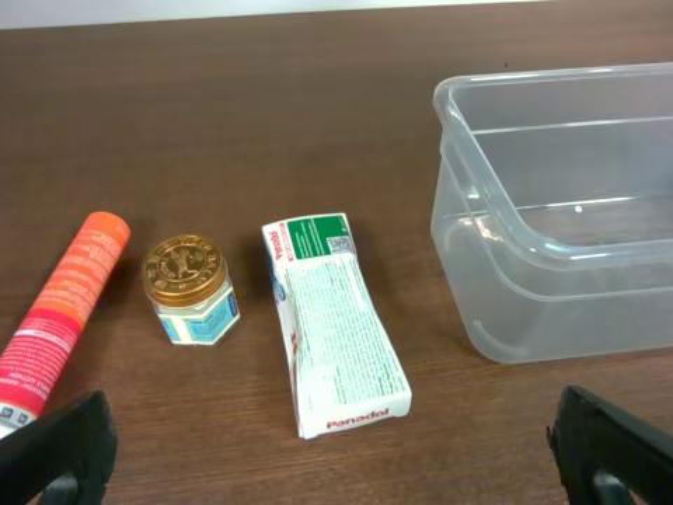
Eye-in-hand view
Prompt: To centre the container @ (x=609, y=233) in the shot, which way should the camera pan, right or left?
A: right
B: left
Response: A

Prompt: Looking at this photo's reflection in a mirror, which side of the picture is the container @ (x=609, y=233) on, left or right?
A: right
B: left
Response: B

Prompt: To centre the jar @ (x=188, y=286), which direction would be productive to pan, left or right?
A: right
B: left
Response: B

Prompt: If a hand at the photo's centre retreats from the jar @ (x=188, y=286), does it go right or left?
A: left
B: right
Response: B

